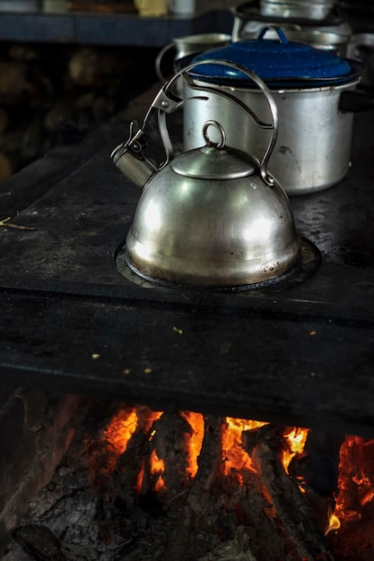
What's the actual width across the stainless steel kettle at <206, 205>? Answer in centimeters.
Roughly 18.8 cm.
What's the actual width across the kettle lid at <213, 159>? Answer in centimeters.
Roughly 9.4 cm.
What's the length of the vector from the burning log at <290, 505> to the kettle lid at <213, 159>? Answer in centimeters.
About 41.8 cm apart.
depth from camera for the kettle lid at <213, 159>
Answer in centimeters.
The camera is 127.7 cm from the kettle lid at <213, 159>.
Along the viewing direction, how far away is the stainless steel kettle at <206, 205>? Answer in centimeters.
I'd say 124.2 cm.
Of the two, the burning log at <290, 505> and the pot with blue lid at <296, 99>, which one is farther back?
The more distant is the pot with blue lid.
